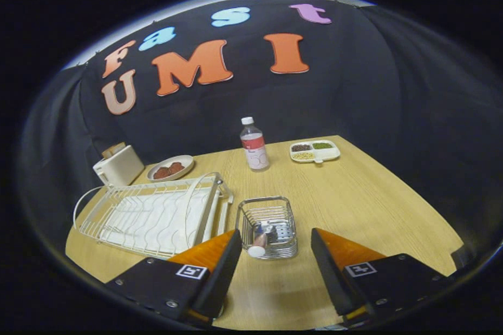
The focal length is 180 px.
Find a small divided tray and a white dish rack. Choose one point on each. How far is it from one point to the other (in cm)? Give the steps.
Small divided tray: at (312, 155), depth ≈ 56.5 cm
White dish rack: at (148, 218), depth ≈ 36.8 cm
Offset in the image plane ≈ 49.5 cm
Depth offset = 56.5 - 36.8 = 19.7 cm
Distance = √(offset in the image plane² + depth offset²) = √(49.5² + 19.7²) = 53.3 cm
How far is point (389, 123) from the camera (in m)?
0.71
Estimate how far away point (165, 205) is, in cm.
41.2
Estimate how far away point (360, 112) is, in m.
0.69
